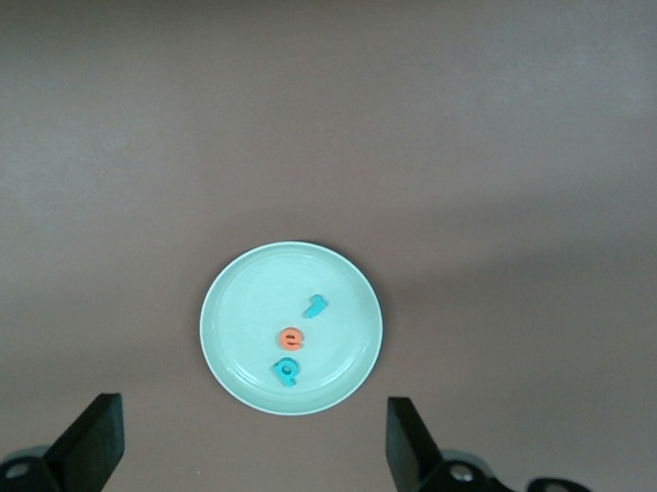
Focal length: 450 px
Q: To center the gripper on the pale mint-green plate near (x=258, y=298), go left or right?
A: Left, no doubt.
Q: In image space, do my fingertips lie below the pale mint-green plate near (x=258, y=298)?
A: Yes.
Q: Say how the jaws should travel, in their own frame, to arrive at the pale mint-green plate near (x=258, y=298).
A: Move 2.0 cm left, 4.1 cm down and 33.6 cm forward.
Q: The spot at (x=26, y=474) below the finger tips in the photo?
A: Yes.
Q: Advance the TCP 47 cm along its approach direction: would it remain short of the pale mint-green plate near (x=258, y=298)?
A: No.
